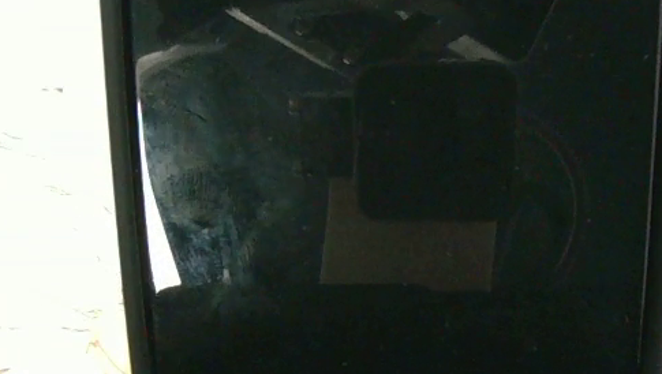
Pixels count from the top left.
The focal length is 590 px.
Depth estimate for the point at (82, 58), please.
9.3 cm.
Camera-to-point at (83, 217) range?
9.5 cm.
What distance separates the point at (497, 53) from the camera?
8.1 cm.
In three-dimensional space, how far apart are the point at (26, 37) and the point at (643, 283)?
9.8 cm.
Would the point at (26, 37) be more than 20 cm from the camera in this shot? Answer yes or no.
No.
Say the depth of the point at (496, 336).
8.2 cm.
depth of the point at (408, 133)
8.2 cm.
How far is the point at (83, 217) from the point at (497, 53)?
6.7 cm.
